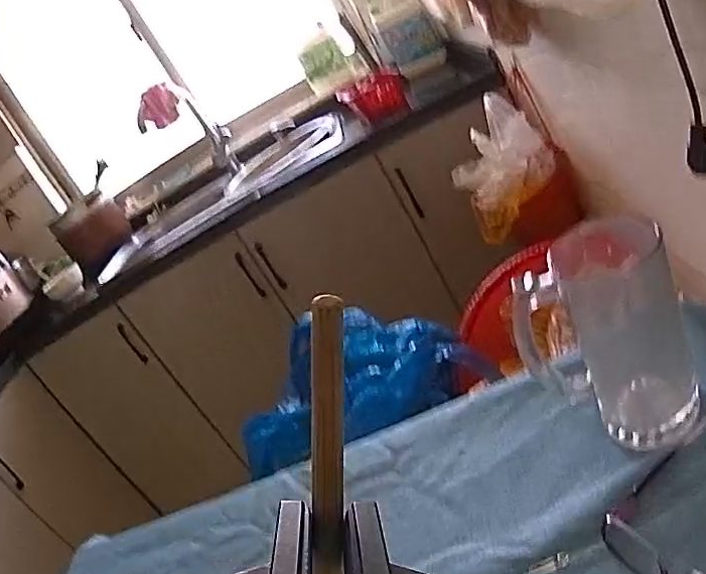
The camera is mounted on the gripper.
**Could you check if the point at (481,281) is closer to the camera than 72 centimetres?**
no

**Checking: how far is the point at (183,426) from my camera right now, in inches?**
Estimated at 64.6 inches.

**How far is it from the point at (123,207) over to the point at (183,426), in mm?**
About 805 millimetres apart.

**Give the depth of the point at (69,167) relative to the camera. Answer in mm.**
Depth: 1951 millimetres.

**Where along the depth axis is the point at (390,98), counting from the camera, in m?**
Looks like 1.412 metres.

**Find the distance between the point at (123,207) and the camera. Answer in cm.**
198.4 centimetres, roughly.

